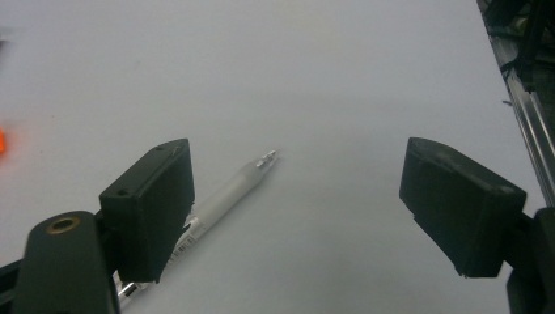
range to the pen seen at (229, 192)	5.9 inches
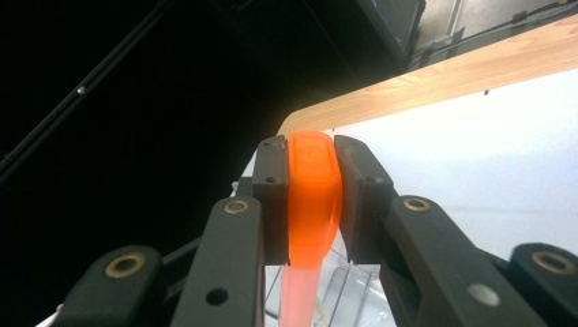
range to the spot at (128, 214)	41.6 inches
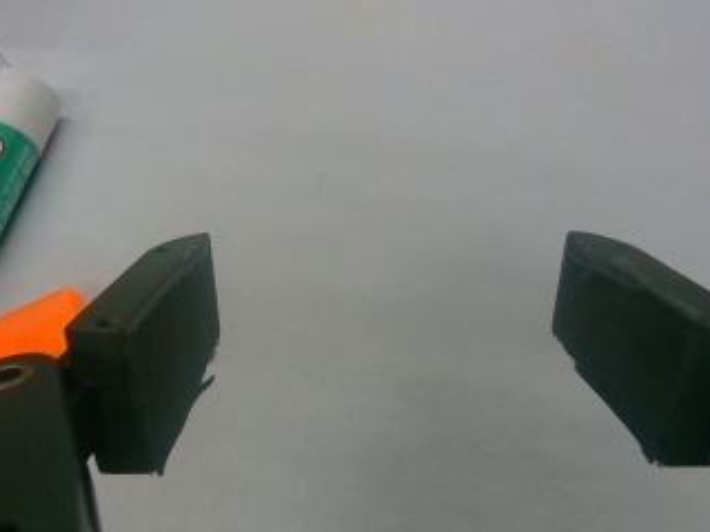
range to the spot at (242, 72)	8.3 inches
